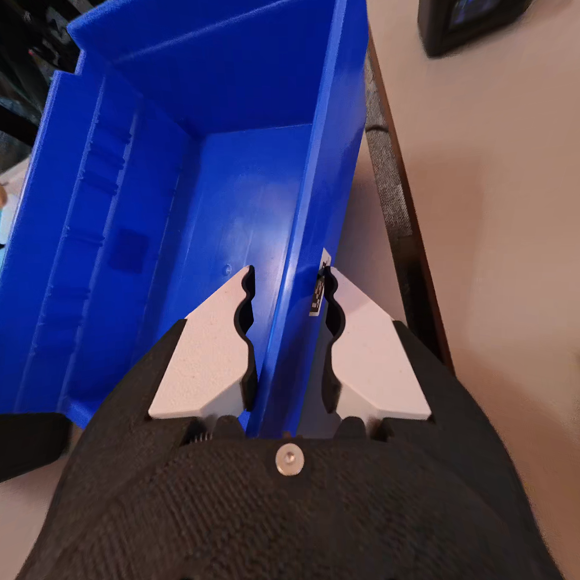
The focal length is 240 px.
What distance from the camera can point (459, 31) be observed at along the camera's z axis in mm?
199

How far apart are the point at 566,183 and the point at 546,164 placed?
0.02 metres

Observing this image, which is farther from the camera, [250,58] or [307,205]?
[250,58]

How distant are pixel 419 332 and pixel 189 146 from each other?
0.915 feet

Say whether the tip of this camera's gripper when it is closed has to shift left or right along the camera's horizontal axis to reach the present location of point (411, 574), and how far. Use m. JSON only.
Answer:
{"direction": "right", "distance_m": 0.018}

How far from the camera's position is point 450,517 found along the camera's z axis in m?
0.04

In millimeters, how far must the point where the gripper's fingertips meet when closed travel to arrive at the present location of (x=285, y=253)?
42

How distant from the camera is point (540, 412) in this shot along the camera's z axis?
0.511 ft

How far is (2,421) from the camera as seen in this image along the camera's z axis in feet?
0.85

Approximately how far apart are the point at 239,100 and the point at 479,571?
26.0 cm

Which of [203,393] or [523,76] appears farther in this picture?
[523,76]

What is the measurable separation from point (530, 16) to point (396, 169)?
150 mm

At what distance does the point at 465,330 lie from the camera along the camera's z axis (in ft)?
0.58

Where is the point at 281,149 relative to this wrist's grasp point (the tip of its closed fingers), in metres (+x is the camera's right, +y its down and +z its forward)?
(-0.007, -0.104, 0.052)

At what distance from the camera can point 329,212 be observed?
0.418 feet

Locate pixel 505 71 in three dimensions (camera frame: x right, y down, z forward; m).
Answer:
(0.173, -0.176, 0.195)

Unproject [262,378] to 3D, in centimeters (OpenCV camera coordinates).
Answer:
(-1.1, 3.5, 9.6)

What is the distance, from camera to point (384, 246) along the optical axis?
0.21 meters

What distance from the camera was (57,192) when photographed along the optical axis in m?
0.18

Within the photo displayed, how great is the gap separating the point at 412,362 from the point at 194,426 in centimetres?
6.5

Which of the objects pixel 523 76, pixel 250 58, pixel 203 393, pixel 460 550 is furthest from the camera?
pixel 523 76

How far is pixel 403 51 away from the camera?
0.756 feet

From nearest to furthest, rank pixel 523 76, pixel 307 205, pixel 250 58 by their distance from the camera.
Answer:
pixel 307 205 → pixel 250 58 → pixel 523 76

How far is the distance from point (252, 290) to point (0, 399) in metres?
0.20

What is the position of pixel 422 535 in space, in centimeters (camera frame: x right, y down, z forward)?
(2.2, 4.1, 4.1)

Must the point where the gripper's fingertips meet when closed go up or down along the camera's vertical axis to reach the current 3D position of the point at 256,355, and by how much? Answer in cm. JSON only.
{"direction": "down", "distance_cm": 6.5}

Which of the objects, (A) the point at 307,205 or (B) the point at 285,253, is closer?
(A) the point at 307,205
